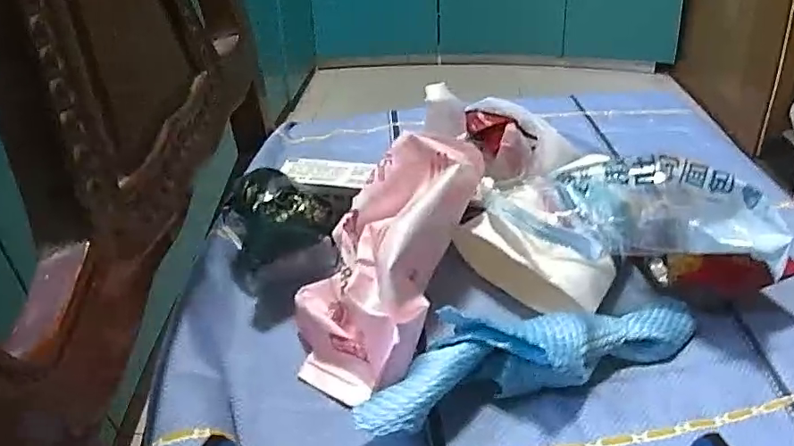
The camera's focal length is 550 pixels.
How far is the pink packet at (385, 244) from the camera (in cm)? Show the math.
Real size ≈ 12.7 cm
Endpoints: (328, 394), (427, 134)
Apparent size = sqrt((427 - 328)^2 + (394 - 134)^2) = 278 px
Distance from the camera = focal length * real size / apparent size = 550 * 12.7 / 278 = 25.1 cm
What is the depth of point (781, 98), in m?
1.23
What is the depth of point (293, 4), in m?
1.40
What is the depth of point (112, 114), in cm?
19.2
